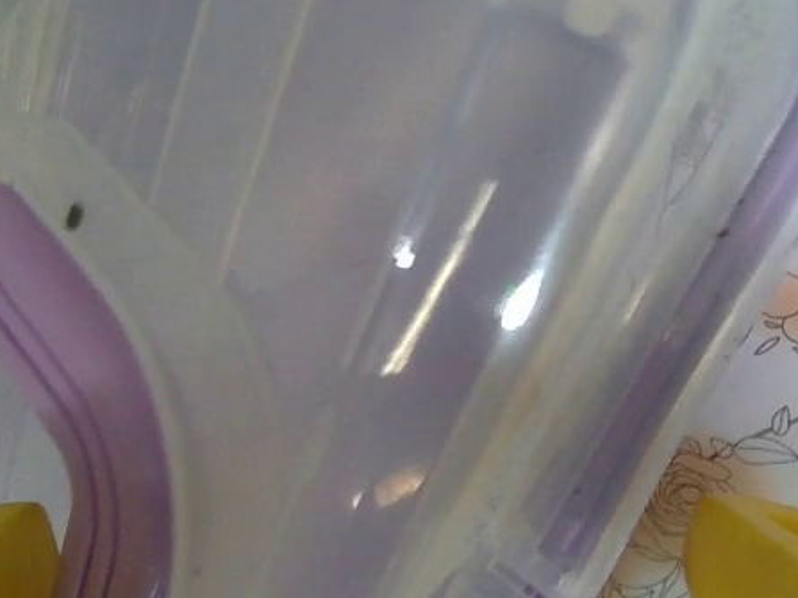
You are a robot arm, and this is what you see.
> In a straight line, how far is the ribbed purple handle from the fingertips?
5.6 centimeters.
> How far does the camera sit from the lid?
19.7 centimeters.
